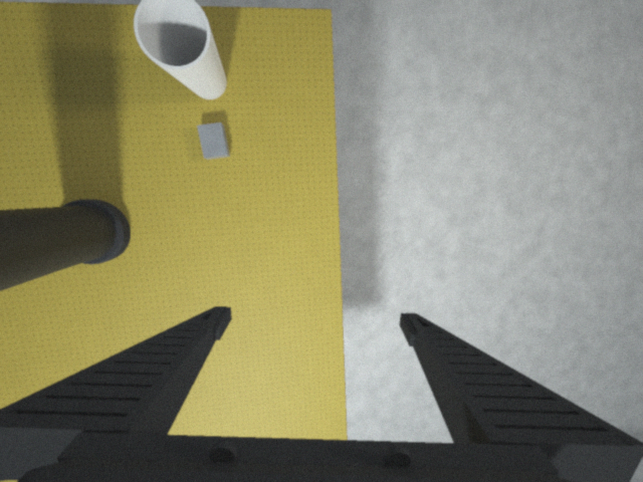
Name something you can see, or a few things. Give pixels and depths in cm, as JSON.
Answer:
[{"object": "cup", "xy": [181, 44], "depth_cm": 31.8}, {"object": "block", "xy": [213, 141], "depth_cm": 36.7}]

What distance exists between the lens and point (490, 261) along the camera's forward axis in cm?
115.5

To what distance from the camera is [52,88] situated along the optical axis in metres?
0.351

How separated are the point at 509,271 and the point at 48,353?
57.19 inches

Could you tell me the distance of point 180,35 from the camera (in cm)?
30.7

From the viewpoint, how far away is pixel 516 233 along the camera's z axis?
3.765 ft

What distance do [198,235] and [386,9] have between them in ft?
3.487

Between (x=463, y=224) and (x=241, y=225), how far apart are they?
3.292 ft

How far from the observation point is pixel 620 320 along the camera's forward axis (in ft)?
4.207

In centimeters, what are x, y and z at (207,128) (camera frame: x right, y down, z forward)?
(-15.4, -15.3, 36.4)

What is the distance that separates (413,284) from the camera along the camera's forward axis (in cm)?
113.2

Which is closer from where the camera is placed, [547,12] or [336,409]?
[336,409]

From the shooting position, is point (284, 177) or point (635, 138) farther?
point (635, 138)

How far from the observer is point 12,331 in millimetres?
393

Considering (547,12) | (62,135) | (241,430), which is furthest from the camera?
(547,12)

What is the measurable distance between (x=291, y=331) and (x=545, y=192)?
1.257 m

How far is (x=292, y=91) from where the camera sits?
0.384 metres

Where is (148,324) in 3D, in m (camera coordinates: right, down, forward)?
(-0.267, 0.129, 0.414)
